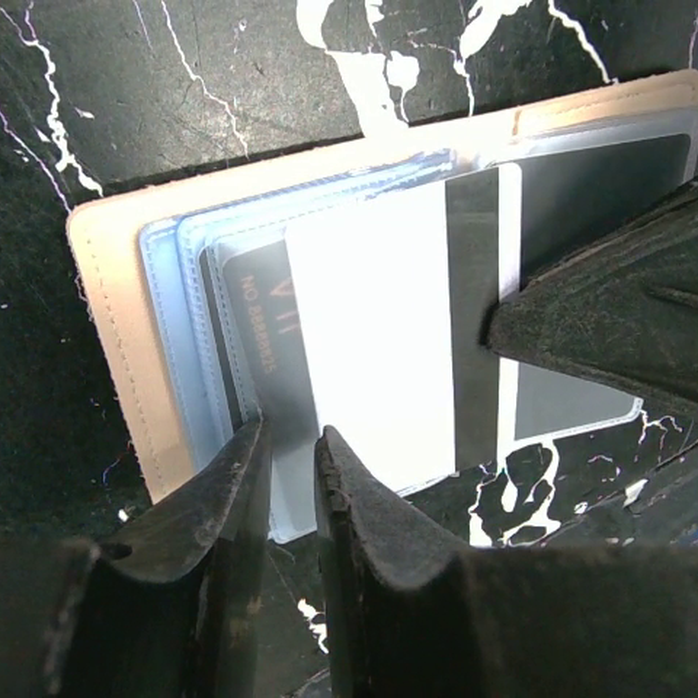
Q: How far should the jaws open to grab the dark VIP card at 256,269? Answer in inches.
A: 0.5 inches
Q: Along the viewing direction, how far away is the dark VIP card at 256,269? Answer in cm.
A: 13.1 centimetres
